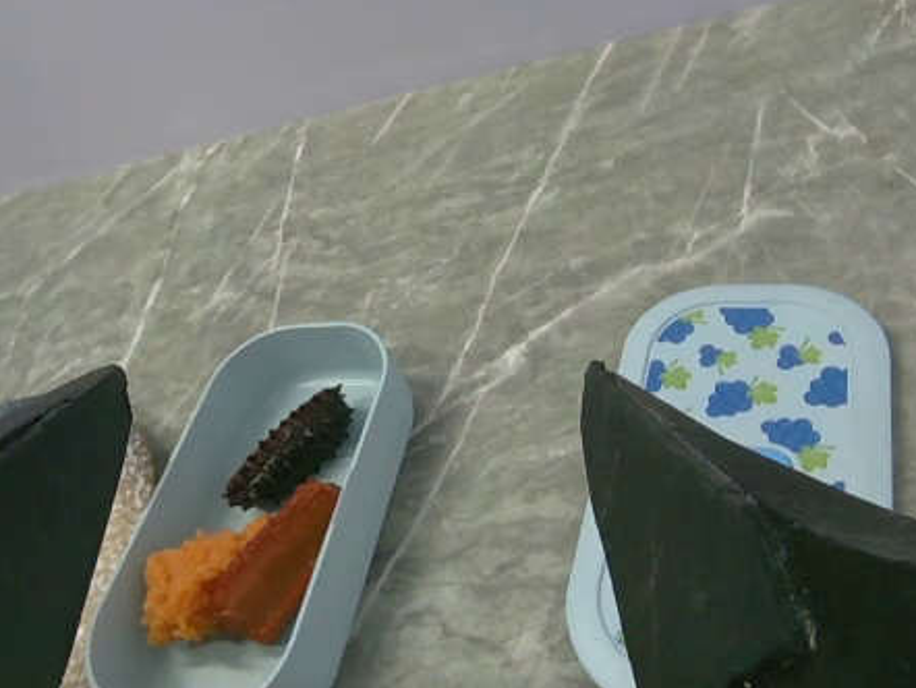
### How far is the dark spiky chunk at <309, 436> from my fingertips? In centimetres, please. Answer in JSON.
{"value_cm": 23.7}

